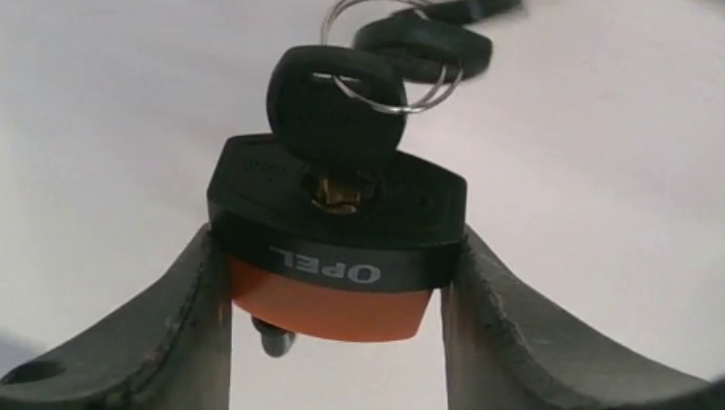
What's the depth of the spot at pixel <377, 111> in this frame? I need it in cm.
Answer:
about 10.9 cm
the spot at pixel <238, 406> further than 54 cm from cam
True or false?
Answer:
false
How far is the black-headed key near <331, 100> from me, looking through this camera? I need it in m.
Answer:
about 0.109 m
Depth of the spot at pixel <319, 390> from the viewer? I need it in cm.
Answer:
about 28.0 cm
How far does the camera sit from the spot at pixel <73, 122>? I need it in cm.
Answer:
about 21.9 cm
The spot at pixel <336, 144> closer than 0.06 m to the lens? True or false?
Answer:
false
